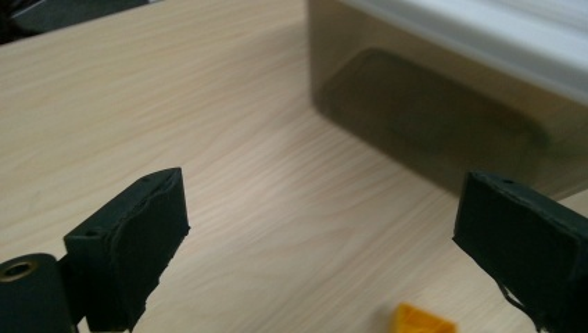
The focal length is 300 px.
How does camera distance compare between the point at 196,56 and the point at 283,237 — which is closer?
the point at 283,237

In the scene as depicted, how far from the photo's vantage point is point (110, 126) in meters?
0.264

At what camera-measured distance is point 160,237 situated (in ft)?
0.253

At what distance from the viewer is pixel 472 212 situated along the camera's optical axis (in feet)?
0.286

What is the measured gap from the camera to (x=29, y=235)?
21.0cm

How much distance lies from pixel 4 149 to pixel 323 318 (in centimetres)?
28.8

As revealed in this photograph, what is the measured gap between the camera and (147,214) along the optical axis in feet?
0.236

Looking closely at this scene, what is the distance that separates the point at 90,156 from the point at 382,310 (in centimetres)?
25.1

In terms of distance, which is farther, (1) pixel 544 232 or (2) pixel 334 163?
(2) pixel 334 163

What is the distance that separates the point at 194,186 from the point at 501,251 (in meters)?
0.203

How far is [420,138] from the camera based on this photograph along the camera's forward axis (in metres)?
0.249

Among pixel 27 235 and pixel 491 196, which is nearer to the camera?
pixel 491 196

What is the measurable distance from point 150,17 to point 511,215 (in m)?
0.405

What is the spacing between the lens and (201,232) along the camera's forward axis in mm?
213

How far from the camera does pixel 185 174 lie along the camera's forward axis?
0.784ft

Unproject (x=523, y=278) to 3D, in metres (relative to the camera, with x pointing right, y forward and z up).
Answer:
(0.055, 0.071, -0.026)

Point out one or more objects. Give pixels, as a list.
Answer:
- box [429,118]

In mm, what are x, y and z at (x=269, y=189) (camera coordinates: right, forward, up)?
(-19, 233, -17)
